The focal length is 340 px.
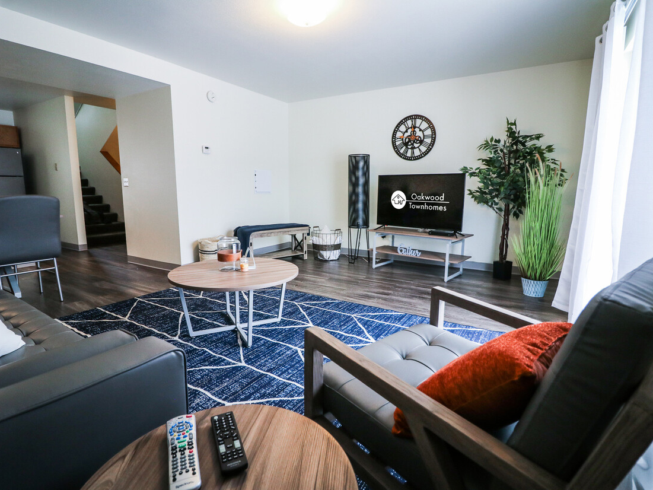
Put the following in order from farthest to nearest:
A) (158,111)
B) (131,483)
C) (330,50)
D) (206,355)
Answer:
(158,111), (330,50), (206,355), (131,483)

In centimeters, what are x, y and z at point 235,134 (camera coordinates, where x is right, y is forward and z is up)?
(-131, 486, 158)

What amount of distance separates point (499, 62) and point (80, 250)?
6.66m

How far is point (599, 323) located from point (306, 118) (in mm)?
5576

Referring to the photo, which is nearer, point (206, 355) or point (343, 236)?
point (206, 355)

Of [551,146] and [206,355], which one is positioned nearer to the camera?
[206,355]

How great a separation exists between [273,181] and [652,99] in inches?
194

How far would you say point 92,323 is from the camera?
105 inches

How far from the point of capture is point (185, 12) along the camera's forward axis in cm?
276

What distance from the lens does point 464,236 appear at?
416 centimetres

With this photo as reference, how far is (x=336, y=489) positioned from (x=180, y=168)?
4154 millimetres

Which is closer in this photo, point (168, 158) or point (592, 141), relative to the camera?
point (592, 141)

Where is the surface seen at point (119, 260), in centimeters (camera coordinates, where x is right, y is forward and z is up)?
(-301, 493, -23)

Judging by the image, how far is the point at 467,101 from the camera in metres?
4.28

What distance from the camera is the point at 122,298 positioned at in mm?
3269

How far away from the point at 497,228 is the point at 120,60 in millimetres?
4612

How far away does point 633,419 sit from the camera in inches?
19.6

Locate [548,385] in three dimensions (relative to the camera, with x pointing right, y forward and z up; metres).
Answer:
(0.40, 0.62, -0.26)

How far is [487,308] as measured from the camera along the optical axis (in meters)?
1.43

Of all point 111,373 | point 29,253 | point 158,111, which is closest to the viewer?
point 111,373

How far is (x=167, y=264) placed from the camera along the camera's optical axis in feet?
14.5

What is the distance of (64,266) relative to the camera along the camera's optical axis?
14.9 ft

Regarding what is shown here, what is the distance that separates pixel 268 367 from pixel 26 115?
23.7 feet
